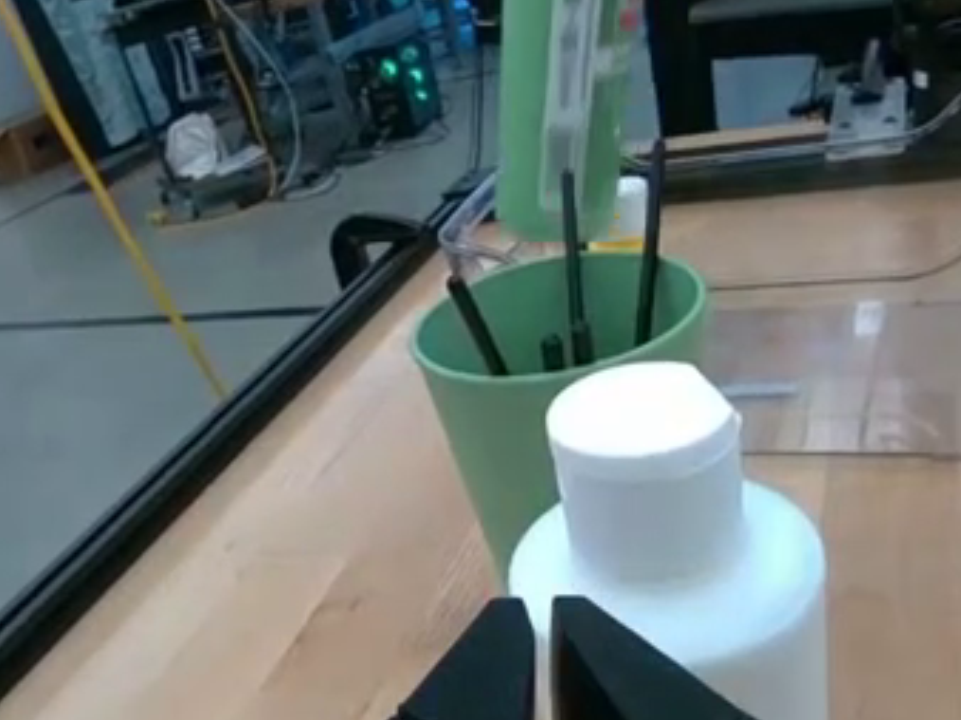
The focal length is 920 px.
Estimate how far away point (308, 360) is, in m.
0.572
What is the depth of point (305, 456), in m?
0.485
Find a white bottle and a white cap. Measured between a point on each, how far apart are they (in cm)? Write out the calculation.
White bottle: pixel (669, 542), depth ≈ 13.1 cm
White cap: pixel (643, 425), depth ≈ 12.9 cm
Gap across the image ≈ 1.7 cm
Depth gap = 13.1 - 12.9 = 0.2 cm
Total distance = √(gap across the image² + depth gap²) = √(1.7² + 0.2²) = 1.7 cm
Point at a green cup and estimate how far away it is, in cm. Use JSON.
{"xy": [490, 405], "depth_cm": 24.8}
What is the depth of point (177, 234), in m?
4.303
